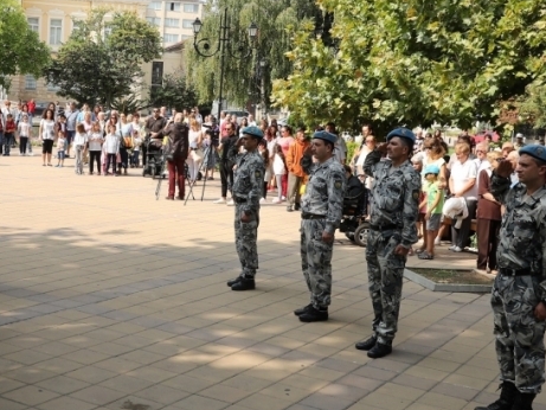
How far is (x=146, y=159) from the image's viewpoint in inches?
946

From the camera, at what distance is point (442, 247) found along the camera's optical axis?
47.7 feet

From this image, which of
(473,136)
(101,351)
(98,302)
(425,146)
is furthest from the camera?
(473,136)

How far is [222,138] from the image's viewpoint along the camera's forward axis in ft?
67.9

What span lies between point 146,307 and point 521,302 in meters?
3.99

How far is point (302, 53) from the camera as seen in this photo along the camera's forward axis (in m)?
17.4

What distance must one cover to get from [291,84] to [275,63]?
72.6ft

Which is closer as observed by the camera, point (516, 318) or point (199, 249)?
point (516, 318)

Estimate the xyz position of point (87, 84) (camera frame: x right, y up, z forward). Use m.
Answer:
(-11.98, 7.74, 56.31)

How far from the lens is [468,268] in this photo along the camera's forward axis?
12495 millimetres

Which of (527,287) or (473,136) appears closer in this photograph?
(527,287)

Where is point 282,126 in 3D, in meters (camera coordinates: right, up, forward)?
(0.22, 1.94, 21.93)

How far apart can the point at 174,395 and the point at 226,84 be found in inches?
1382

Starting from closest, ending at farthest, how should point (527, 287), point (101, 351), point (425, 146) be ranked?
point (527, 287)
point (101, 351)
point (425, 146)

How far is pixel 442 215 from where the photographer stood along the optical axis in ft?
44.9

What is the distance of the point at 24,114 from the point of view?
32112mm

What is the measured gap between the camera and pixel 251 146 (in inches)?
405

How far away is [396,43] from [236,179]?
742 cm

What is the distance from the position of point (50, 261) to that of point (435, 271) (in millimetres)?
4995

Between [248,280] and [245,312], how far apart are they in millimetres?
1126

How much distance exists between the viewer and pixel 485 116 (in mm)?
15815

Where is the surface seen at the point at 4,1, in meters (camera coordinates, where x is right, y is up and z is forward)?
(-20.77, 15.71, 66.96)

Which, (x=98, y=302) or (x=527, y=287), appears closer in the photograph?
(x=527, y=287)
